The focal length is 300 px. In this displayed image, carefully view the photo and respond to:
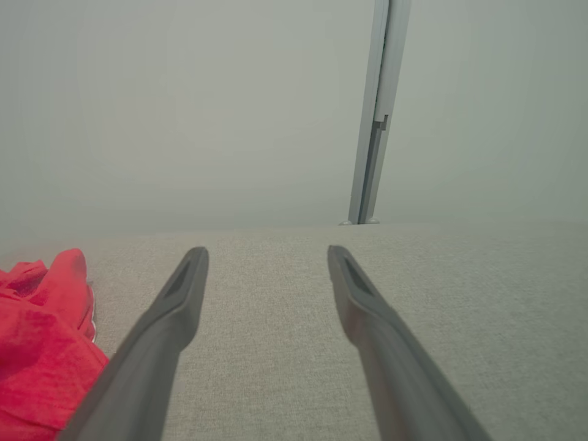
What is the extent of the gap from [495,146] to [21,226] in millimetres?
1149

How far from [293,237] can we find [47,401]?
0.324m

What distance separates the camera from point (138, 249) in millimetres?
387

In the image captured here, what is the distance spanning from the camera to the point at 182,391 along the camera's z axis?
20.1 cm

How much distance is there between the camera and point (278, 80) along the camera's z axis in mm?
628

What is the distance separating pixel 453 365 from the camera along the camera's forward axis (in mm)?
233

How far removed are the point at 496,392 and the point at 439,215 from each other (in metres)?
0.672

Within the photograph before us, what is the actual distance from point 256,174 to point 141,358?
65.4cm

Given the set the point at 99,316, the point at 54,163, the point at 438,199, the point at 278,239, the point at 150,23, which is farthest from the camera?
the point at 438,199

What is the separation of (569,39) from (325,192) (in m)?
0.635

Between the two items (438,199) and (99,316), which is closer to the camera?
(99,316)

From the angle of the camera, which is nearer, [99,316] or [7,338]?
[7,338]

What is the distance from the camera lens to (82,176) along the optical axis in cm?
61.9

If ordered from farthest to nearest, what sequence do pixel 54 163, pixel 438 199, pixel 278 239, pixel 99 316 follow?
pixel 438 199, pixel 54 163, pixel 278 239, pixel 99 316

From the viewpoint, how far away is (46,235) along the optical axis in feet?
2.131

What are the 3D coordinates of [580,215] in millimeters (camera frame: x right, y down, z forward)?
(829, -15, 888)

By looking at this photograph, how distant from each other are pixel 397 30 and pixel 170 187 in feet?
1.924

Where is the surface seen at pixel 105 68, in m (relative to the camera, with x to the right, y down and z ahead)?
(-0.358, -0.291, 0.552)

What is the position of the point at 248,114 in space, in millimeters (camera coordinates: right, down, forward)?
(-95, -226, 642)

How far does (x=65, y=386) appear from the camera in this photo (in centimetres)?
17.8

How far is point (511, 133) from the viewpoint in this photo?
2.502 ft

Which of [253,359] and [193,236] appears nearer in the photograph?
[253,359]

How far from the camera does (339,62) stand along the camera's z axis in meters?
0.639
